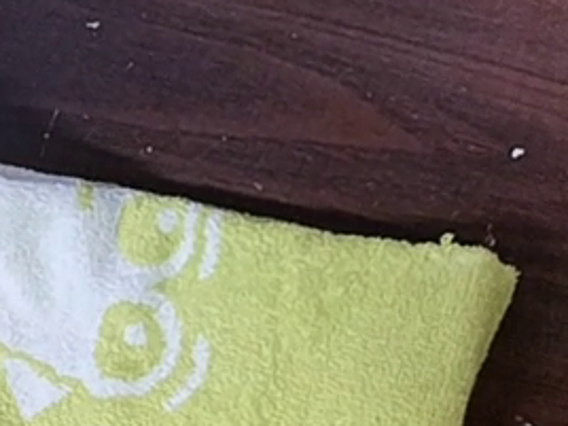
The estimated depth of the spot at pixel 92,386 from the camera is 204 mm.
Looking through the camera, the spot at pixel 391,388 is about 170 mm away.
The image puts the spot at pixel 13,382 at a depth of 214 mm.
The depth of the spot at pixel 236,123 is 226 mm.
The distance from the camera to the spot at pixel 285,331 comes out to 186 mm.
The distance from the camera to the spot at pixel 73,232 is 212 mm.
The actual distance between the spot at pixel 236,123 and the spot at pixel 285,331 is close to 73 mm.
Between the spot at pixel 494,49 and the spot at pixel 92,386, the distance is 155 mm.
